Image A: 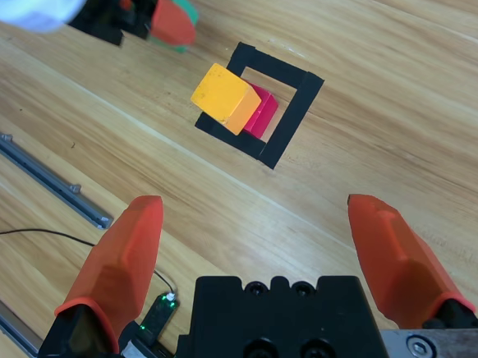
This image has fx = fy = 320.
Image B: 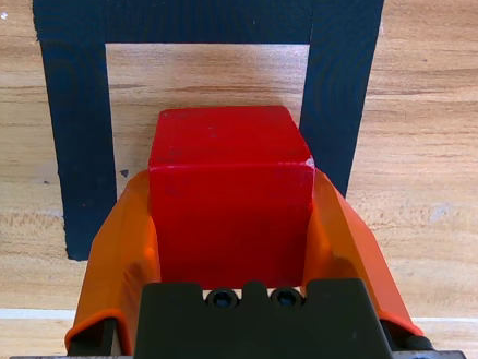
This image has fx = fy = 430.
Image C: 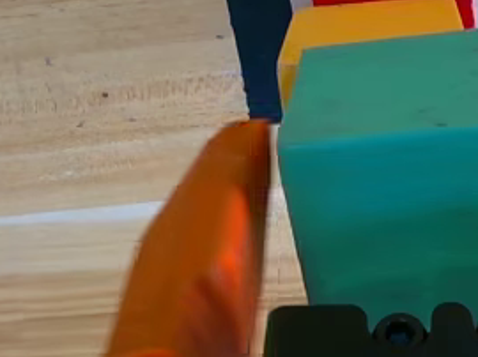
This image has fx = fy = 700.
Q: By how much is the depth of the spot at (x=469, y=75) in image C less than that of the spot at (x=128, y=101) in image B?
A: 24 millimetres.
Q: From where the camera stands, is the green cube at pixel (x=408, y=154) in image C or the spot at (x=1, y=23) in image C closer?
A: The green cube at pixel (x=408, y=154) in image C.
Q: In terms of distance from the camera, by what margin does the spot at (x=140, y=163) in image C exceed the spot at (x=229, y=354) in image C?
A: 149 millimetres.
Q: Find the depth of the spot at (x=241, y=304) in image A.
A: 75 millimetres.
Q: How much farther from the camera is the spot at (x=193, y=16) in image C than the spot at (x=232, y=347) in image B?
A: 160 millimetres.
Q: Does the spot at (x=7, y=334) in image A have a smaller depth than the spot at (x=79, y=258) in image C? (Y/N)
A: N.
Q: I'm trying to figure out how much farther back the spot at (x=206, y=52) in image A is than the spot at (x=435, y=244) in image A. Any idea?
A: 79 millimetres.
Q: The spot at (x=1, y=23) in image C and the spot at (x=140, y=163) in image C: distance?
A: 65 millimetres.
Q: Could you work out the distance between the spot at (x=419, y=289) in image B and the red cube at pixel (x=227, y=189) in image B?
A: 113 millimetres.
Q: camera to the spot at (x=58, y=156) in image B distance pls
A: 142 millimetres.
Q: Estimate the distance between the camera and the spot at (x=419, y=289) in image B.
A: 181 millimetres.
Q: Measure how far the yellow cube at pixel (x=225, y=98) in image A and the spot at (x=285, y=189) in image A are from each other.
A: 114 millimetres.
